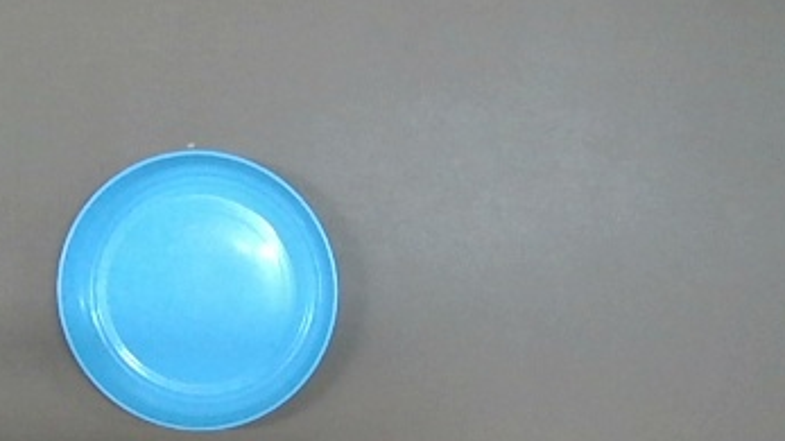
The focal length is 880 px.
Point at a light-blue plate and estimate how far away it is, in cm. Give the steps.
Location: (197, 265)
Endpoints: (57, 289), (335, 289)
Size in pixels = 335 - 57 = 278 px
Physical size ~ 19.6 cm
Depth = focal length * physical size / size in pixels = 880 * 19.6 / 278 = 62.0 cm
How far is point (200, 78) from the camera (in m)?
0.62
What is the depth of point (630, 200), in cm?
63.7
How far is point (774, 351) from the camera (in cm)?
64.9
